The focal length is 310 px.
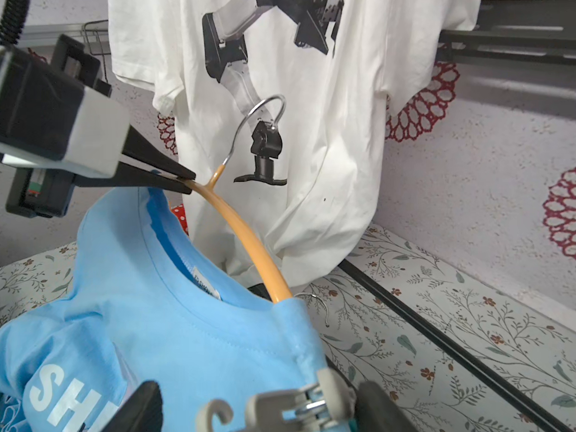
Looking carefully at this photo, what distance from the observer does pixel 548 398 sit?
0.41 m

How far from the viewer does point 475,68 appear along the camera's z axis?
1.730ft

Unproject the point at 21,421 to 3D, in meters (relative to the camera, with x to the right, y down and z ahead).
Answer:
(-0.239, 0.172, 0.251)

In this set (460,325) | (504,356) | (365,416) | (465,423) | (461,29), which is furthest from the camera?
(460,325)

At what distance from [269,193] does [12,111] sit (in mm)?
422

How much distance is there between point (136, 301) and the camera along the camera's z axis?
20.6cm

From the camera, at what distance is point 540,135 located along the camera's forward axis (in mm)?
495

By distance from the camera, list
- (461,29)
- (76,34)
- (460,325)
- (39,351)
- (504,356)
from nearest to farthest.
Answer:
1. (39,351)
2. (461,29)
3. (504,356)
4. (460,325)
5. (76,34)

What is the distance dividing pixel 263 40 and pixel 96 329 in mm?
370

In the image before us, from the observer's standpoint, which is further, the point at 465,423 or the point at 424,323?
the point at 424,323

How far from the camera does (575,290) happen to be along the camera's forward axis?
1.710 feet

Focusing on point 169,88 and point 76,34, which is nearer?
point 169,88

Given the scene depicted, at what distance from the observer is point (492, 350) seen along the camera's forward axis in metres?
0.47

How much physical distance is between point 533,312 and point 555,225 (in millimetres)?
133

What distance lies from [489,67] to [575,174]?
18.8 centimetres

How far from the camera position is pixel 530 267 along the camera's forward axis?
1.827 ft

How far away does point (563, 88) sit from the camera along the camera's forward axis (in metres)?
0.46

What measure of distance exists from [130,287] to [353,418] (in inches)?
6.90

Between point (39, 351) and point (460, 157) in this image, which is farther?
point (460, 157)

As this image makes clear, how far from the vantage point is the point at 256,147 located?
19.46 inches

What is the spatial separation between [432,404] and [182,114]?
50.0 centimetres

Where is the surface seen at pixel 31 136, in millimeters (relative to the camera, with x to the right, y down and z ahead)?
(-97, -28, 108)

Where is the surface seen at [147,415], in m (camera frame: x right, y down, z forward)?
(-0.038, 0.050, 0.080)
